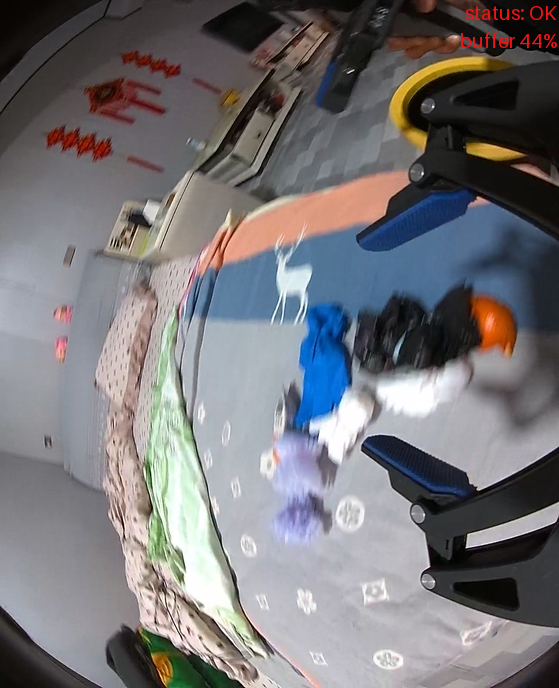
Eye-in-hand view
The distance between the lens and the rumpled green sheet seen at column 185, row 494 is 57 cm.
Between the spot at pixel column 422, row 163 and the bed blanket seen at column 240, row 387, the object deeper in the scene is the bed blanket seen at column 240, row 387.
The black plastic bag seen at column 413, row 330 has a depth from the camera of 21 cm.
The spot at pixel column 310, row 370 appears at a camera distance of 32 cm.
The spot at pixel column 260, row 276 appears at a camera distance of 47 cm.
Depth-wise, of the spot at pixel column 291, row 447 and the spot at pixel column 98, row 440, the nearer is the spot at pixel column 291, row 447.
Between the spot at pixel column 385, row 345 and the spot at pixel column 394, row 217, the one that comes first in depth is the spot at pixel column 394, row 217.
